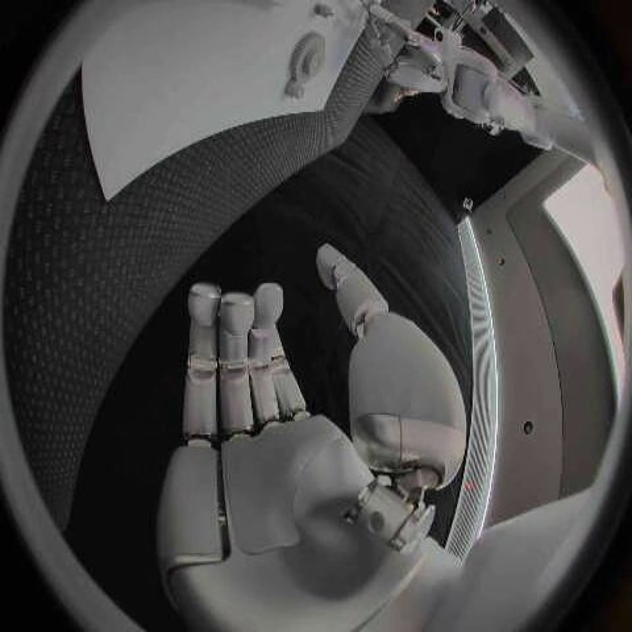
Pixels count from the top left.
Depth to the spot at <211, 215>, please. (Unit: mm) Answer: about 214mm
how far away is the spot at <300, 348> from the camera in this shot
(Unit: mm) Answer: about 592mm
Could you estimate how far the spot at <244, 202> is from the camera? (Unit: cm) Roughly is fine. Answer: about 28cm
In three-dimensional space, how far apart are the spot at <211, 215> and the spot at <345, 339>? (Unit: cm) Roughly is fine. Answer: about 56cm
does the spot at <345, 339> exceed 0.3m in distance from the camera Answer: yes
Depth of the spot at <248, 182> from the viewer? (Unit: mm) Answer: about 251mm
